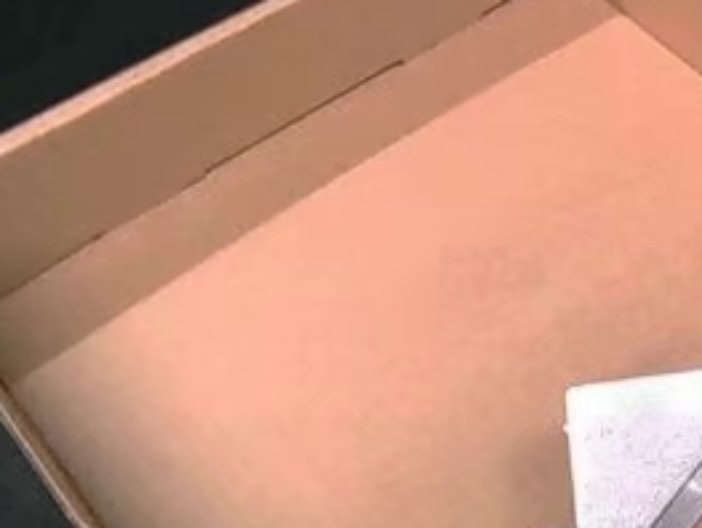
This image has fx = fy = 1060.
The camera is separated from the point at (142, 329) by 25.0 centimeters.
The point at (348, 153) has a depth from the camera of 27.6 centimeters.
Along the camera's viewing axis, the point at (182, 452) is 23.3 centimeters out.
Seen from the camera, of the point at (137, 244) and the point at (14, 12) the further one is the point at (14, 12).
The point at (198, 158) lies at a distance from the point at (137, 244) of about 2.6 centimeters.
The camera is separated from the point at (198, 158) by 26.8 centimeters.
